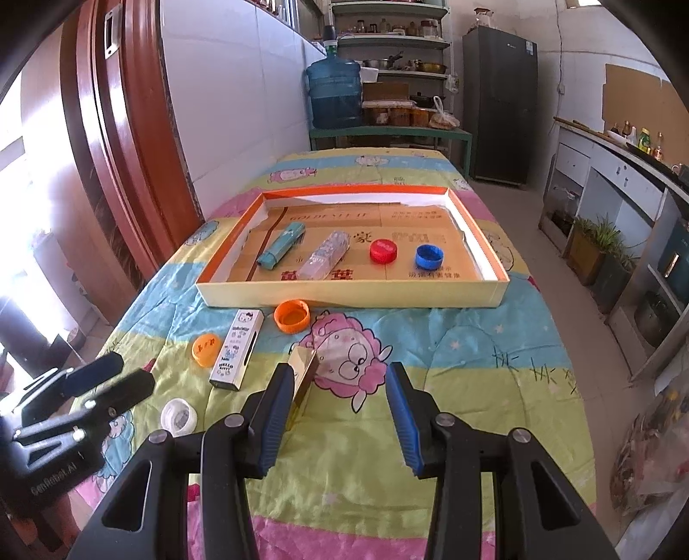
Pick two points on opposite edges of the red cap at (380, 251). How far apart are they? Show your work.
Actual size: about 3.0 cm
Edges: (369, 251), (397, 251)
Size in the image = 397 - 369 = 28 px
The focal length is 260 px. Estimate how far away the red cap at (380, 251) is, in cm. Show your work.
Distance from the camera = focal length * actual size / size in the image = 260 * 3.0 / 28 = 27.9 cm
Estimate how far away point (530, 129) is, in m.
1.47
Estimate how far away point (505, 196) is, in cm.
169.9
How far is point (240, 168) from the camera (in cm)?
53.3
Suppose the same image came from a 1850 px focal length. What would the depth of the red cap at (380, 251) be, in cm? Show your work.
Distance from the camera = focal length * actual size / size in the image = 1850 * 3.0 / 28 = 198.2 cm
